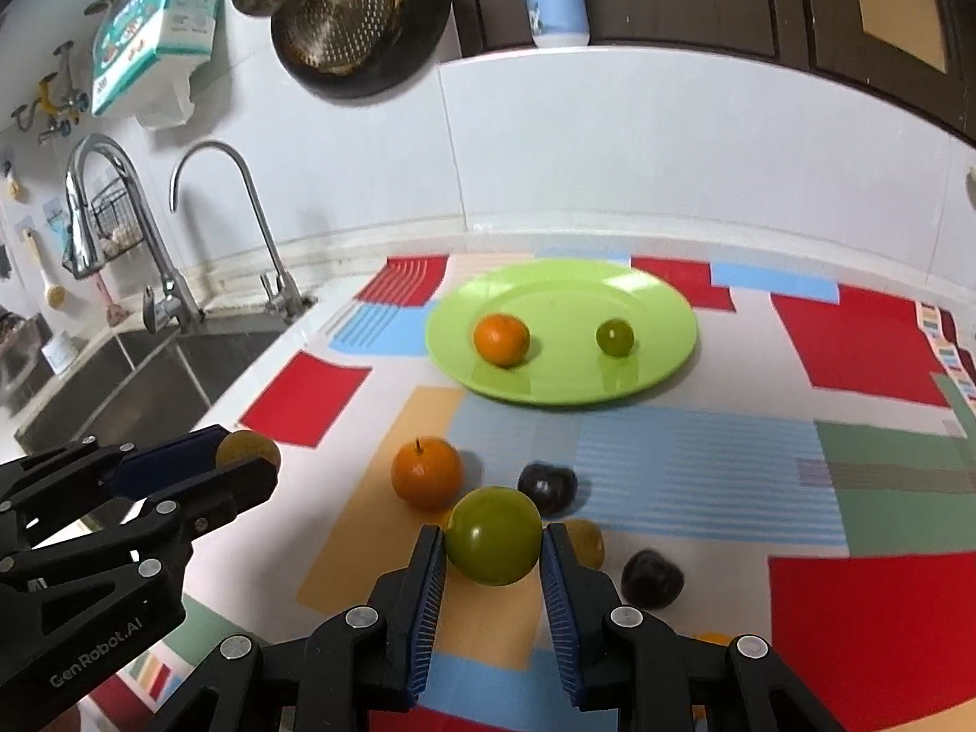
the yellowish fruit at (588, 540)/the green fruit at (491, 537) closer to camera: The green fruit.
farther object (the light green plate at (561, 296) | the orange at (503, 337)): The light green plate.
breadth of the green fruit at (491, 537): 0.026 m.
the orange at (503, 337) grip opening: 0.040 m.
